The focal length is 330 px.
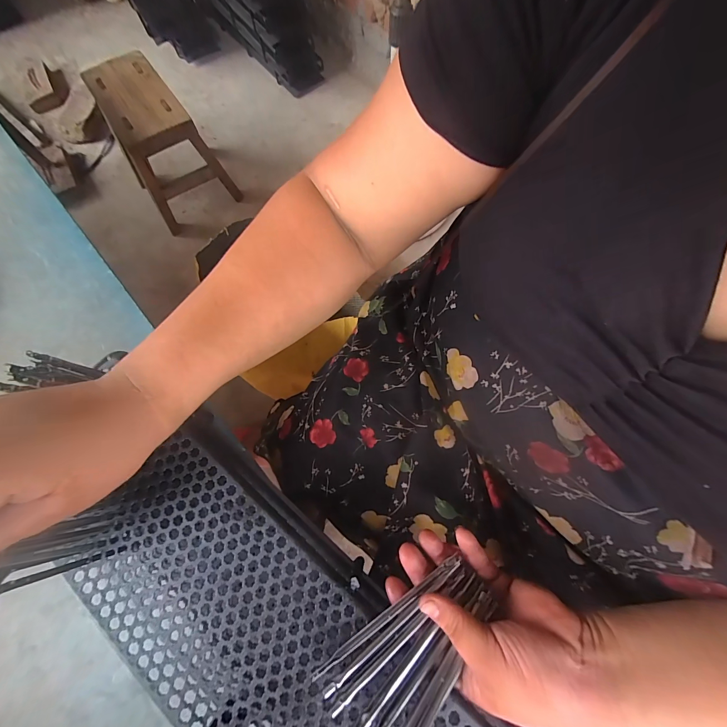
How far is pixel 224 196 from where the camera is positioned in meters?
1.02

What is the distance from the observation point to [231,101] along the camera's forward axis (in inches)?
44.80

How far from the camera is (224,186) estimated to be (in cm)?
101.2

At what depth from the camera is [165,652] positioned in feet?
0.80

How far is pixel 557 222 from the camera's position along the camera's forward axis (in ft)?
0.57

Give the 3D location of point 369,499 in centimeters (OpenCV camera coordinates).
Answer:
(0.7, 14.2, 34.2)

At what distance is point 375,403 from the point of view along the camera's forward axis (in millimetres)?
349

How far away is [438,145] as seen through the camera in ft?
0.64

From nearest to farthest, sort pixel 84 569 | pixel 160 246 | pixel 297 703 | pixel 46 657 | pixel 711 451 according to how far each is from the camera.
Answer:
pixel 711 451 → pixel 297 703 → pixel 84 569 → pixel 46 657 → pixel 160 246

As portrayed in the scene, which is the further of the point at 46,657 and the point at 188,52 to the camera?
the point at 188,52

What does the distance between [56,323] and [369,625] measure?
0.49 metres

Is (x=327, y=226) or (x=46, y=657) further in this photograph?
(x=46, y=657)

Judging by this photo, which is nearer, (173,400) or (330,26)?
(173,400)

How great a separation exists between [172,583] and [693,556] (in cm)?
37.5

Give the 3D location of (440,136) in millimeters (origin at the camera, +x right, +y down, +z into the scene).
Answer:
(45, -133, 190)

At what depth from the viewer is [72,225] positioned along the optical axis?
459 millimetres

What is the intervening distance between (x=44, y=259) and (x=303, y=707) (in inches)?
22.99

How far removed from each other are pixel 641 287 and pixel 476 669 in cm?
25.2

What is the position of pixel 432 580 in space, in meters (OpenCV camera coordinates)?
(0.054, 0.171, 0.256)

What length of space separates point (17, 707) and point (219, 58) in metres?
1.71

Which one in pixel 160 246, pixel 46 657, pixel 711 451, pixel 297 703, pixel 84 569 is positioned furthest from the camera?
pixel 160 246

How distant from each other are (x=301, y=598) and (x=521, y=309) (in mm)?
264

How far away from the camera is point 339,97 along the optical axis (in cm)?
116.0
